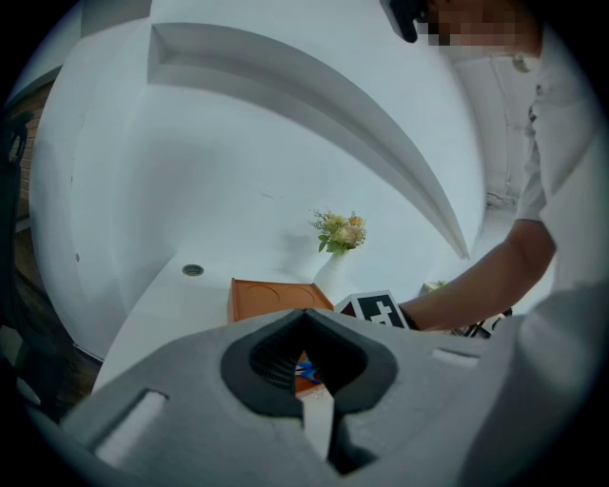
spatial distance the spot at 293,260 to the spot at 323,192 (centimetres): 31
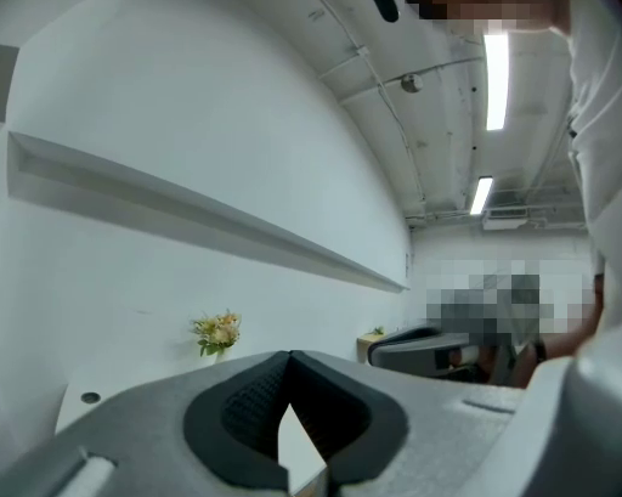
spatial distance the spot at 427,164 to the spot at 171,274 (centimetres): 365
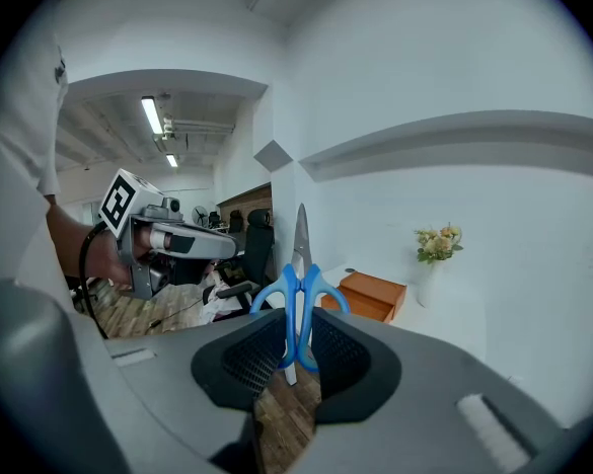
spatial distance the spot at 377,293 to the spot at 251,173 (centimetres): 203
